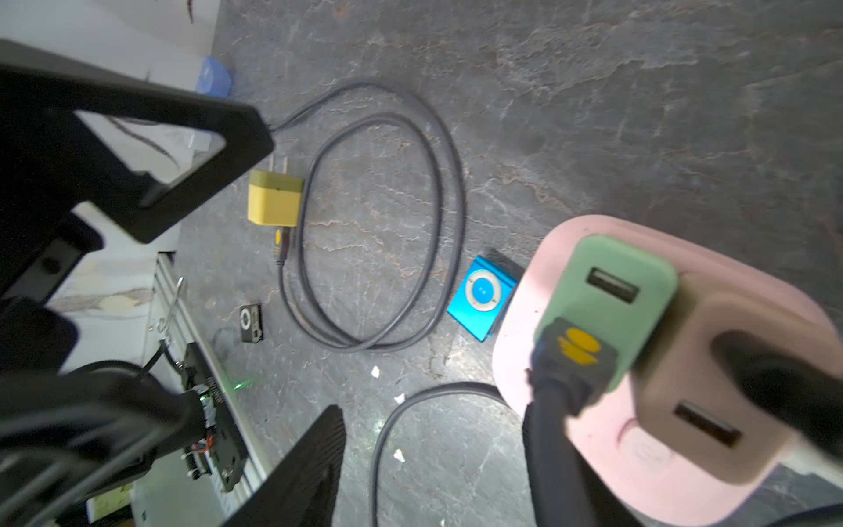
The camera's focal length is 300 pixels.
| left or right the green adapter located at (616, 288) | right |
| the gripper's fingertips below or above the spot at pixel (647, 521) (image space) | above |
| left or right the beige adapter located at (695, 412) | right |
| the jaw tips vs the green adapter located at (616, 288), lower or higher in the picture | lower |
